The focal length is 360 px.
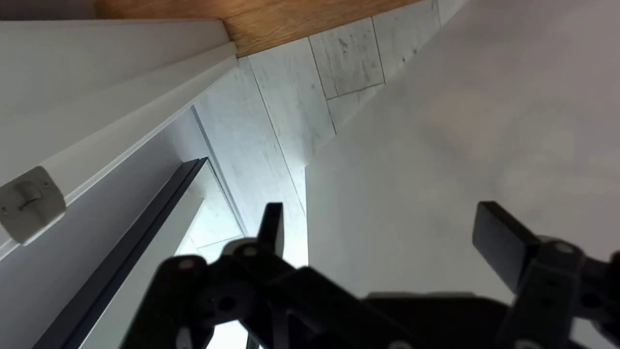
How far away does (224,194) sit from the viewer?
4.501 feet

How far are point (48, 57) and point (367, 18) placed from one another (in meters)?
1.007

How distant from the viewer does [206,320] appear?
11.2 centimetres

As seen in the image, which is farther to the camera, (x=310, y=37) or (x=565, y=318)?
(x=310, y=37)

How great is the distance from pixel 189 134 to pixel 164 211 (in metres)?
0.416

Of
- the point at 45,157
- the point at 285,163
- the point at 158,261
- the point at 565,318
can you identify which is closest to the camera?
the point at 565,318

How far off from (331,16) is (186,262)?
118.0cm

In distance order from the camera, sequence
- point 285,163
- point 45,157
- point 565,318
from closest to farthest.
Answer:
1. point 565,318
2. point 45,157
3. point 285,163

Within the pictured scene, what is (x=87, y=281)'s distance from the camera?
0.513 meters

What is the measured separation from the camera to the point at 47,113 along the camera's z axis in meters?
0.294

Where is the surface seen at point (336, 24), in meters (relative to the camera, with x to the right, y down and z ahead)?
(0.079, -0.496, 1.156)

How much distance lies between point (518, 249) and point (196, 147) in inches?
40.82

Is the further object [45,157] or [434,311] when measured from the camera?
[45,157]

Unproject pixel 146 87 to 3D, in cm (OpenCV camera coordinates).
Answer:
(-22.1, -11.9, 47.2)

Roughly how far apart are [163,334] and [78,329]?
0.448m

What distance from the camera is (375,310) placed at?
80 mm

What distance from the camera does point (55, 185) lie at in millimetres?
284

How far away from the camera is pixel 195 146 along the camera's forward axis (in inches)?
41.79

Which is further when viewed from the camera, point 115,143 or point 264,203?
point 264,203

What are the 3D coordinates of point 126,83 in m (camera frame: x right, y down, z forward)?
(-0.225, -0.114, 0.429)

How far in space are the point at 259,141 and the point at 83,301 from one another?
878mm

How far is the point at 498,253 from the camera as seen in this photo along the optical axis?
13.9cm

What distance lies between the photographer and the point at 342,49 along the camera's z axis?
1.181m
